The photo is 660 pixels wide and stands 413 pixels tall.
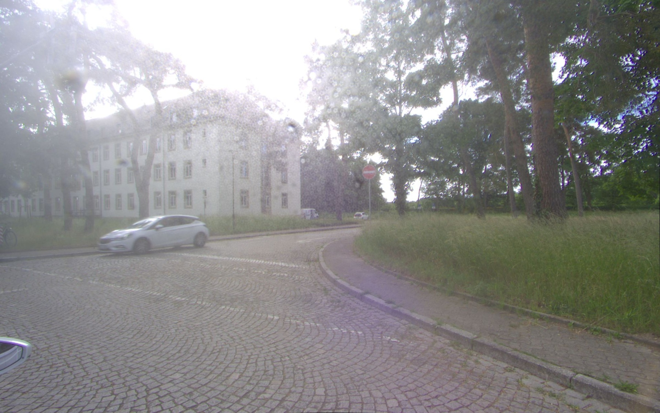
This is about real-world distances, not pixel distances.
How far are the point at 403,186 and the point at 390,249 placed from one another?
10.3 m

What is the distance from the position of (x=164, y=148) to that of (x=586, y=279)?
154ft

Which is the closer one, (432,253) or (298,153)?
(432,253)

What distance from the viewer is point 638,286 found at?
174 inches

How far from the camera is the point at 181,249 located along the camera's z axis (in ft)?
47.8

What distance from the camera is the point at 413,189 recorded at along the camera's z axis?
56.8 ft

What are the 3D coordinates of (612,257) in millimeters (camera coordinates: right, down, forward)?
(3831, 587, 4582)

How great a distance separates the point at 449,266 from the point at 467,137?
1404cm

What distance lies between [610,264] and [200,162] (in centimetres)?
4097

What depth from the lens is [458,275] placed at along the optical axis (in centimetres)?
652

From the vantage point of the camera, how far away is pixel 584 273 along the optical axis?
4.84 metres

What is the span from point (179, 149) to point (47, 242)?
29.4 meters

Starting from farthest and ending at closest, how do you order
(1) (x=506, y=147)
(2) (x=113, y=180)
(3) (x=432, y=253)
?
(2) (x=113, y=180) → (1) (x=506, y=147) → (3) (x=432, y=253)

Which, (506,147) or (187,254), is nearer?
(187,254)

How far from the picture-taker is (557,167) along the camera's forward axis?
945 cm

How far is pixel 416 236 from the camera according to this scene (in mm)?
8935

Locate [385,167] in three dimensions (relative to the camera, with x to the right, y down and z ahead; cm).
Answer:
(298, -233, 1817)

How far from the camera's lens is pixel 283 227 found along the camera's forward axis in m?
27.6

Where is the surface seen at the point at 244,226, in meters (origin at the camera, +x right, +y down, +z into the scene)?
(-6.18, 0.99, 24.28)

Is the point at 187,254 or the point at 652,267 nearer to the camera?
the point at 652,267

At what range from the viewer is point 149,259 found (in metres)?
11.1

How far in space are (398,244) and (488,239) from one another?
2.88 meters

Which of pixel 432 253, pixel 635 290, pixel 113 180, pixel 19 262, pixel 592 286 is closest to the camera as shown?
pixel 635 290
